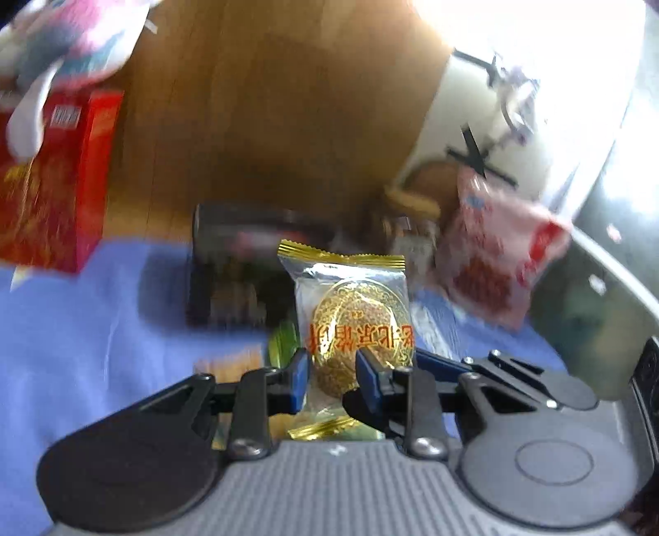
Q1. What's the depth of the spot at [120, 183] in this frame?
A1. 31.9 centimetres.

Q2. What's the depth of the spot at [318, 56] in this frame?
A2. 30.3 centimetres.

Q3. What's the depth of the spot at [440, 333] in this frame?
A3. 42.7 centimetres.

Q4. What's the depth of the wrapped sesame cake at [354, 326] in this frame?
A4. 17.2 centimetres.

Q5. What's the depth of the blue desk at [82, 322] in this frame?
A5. 21.0 centimetres.

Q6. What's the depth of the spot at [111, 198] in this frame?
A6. 32.0 centimetres.

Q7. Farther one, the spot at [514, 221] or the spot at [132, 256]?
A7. The spot at [514, 221].

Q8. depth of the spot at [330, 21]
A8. 27.5 centimetres.

